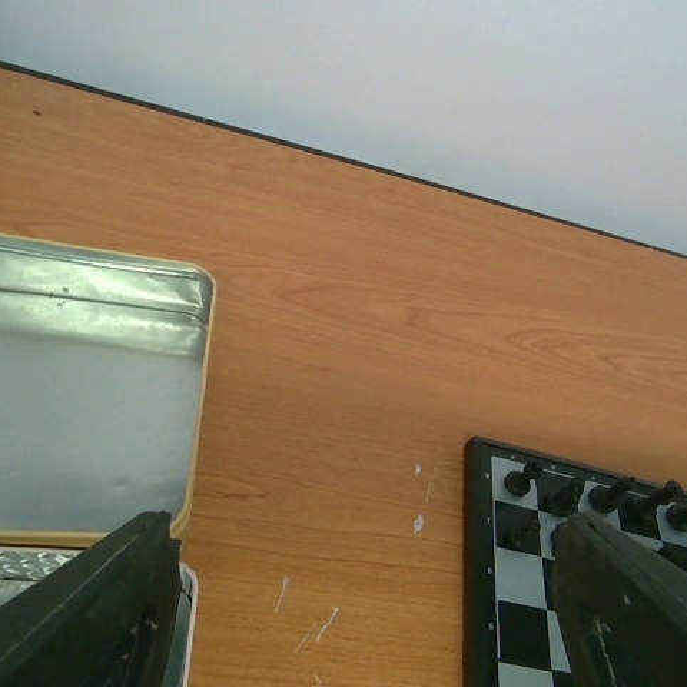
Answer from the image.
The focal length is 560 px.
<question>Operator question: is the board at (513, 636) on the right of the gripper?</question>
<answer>Yep.</answer>
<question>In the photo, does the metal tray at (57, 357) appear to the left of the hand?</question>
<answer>Yep.</answer>
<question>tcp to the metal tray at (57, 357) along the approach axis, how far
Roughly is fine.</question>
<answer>~25cm.</answer>
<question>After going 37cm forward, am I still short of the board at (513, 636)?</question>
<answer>Nope.</answer>
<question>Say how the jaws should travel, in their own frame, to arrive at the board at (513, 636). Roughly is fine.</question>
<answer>Right 8cm, down 21cm, forward 15cm.</answer>
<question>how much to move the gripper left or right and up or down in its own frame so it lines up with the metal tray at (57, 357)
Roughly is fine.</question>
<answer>Left 20cm, down 9cm.</answer>
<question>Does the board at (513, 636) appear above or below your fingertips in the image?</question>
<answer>Below.</answer>
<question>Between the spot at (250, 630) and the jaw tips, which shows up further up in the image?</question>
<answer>The jaw tips.</answer>
